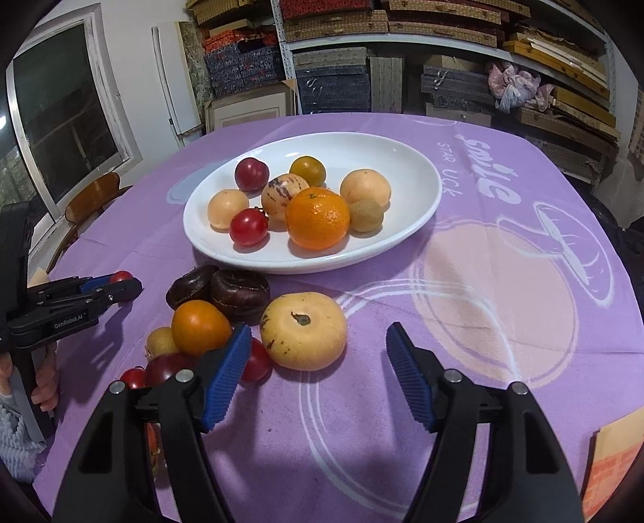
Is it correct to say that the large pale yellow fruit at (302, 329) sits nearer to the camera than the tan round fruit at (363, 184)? yes
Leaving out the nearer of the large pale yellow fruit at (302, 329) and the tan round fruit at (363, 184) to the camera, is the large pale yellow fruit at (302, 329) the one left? no
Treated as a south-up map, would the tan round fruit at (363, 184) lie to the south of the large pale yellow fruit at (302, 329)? yes
